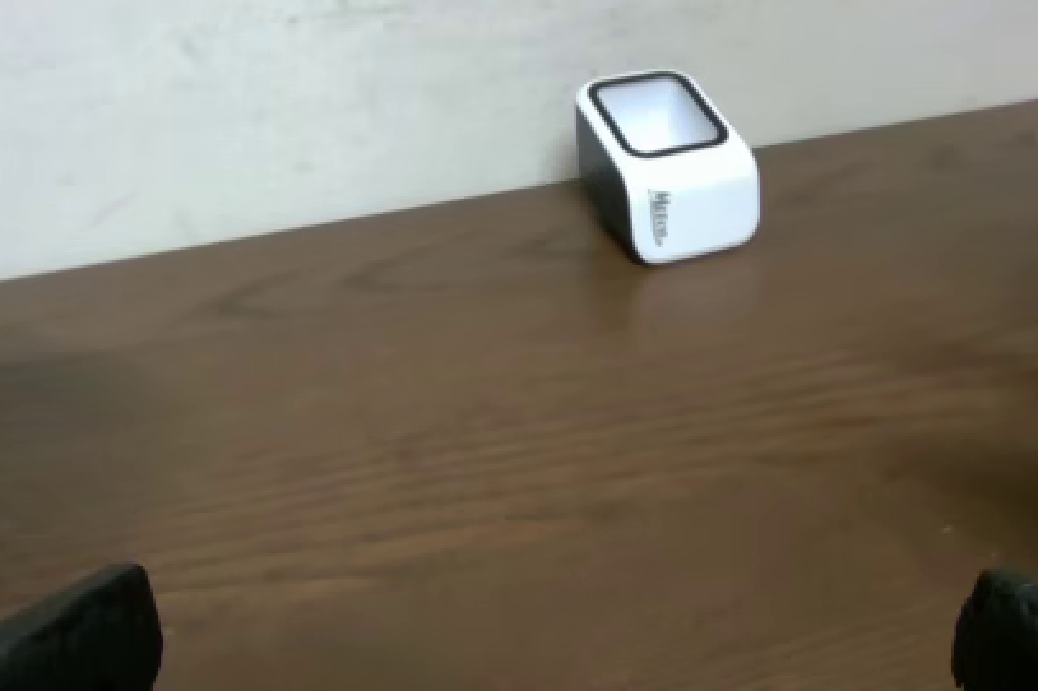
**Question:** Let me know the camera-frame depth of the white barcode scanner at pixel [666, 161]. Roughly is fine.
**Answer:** 50 centimetres.

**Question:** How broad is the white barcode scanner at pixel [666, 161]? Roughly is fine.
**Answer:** 11 centimetres.

